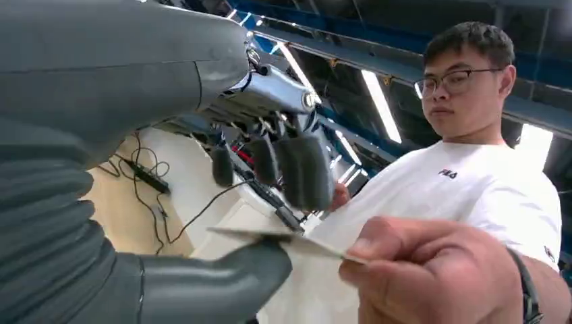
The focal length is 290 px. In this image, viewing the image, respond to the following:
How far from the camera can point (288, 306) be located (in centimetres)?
62.5

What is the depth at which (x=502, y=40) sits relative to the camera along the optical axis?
0.544 meters

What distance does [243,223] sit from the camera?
20.49 inches
